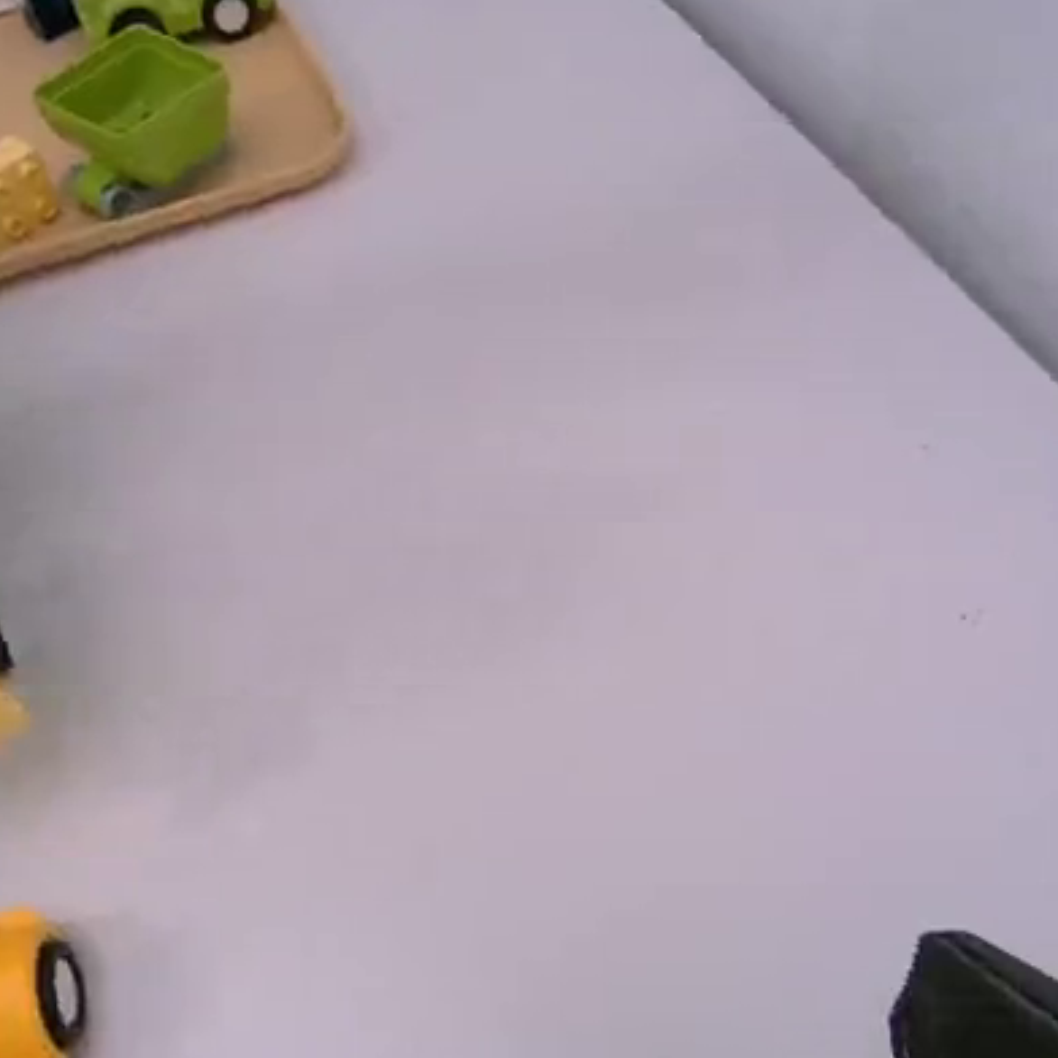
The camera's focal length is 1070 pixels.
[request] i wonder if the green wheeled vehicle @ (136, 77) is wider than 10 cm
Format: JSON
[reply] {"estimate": false}
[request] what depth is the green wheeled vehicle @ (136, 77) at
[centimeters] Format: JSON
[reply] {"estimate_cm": 47.6}
